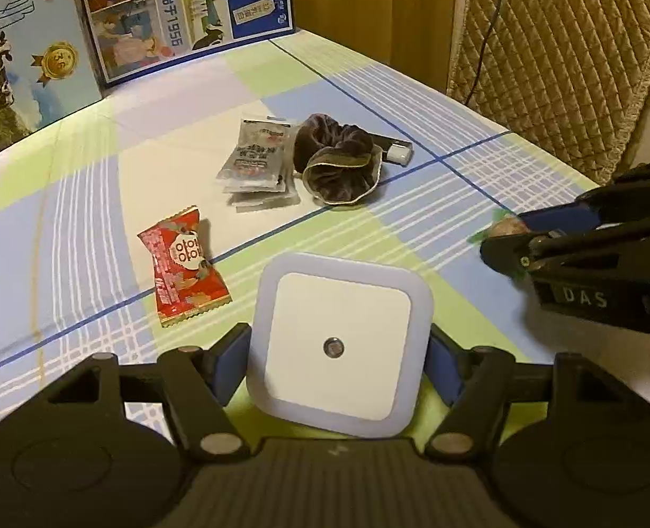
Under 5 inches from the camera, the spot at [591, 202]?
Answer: no
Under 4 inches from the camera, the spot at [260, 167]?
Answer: no
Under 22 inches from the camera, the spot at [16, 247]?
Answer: yes
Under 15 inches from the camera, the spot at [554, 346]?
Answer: yes
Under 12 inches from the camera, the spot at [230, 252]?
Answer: yes
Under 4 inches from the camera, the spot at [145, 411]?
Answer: no
